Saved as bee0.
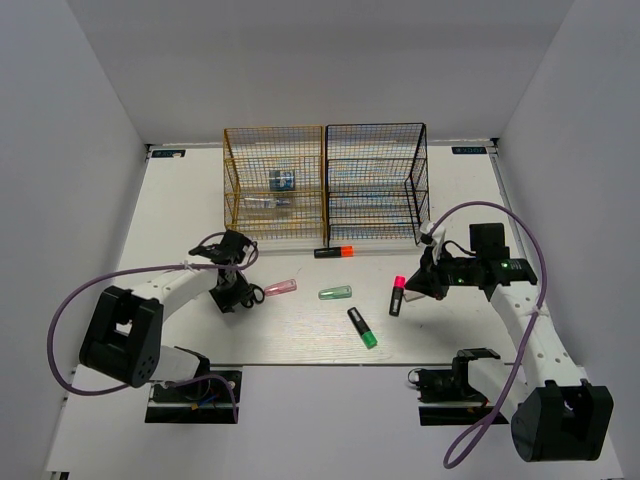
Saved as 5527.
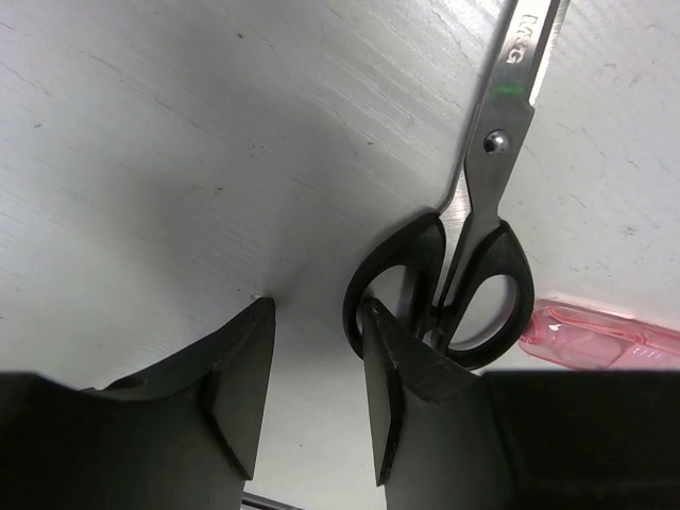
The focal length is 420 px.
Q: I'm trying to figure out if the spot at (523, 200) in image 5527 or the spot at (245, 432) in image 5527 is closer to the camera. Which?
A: The spot at (245, 432) in image 5527 sits closer.
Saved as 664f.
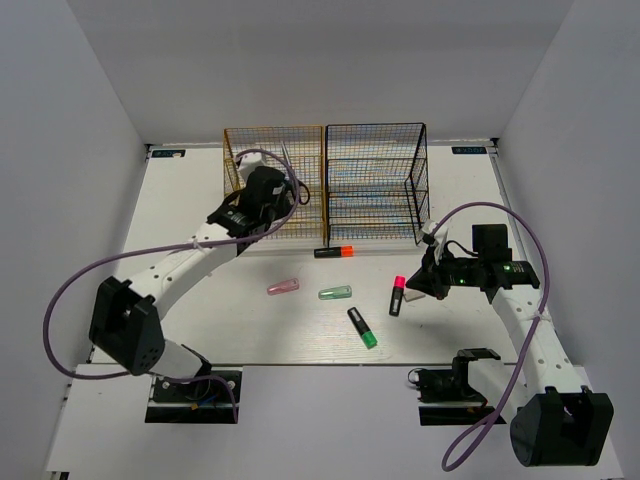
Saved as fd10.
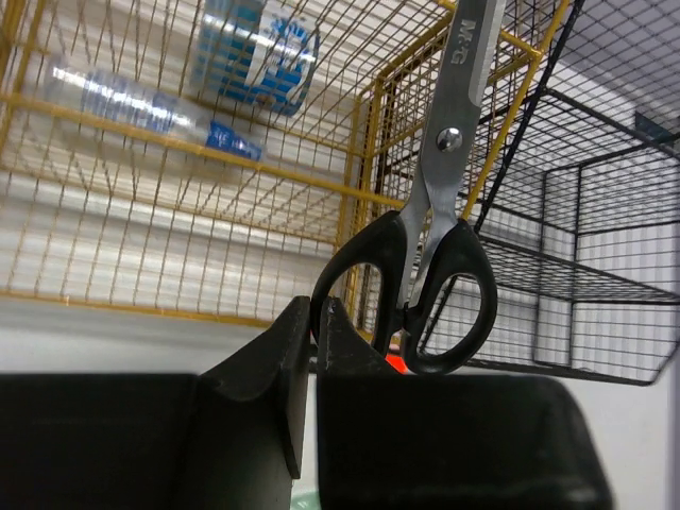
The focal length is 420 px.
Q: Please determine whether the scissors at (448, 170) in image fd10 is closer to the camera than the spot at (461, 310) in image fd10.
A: Yep.
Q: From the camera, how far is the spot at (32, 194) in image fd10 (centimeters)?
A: Roughly 27.6 cm from the viewpoint.
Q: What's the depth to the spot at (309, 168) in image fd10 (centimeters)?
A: Approximately 36.2 cm.
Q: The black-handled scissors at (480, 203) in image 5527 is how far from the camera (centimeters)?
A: Somewhere near 12.2 cm.
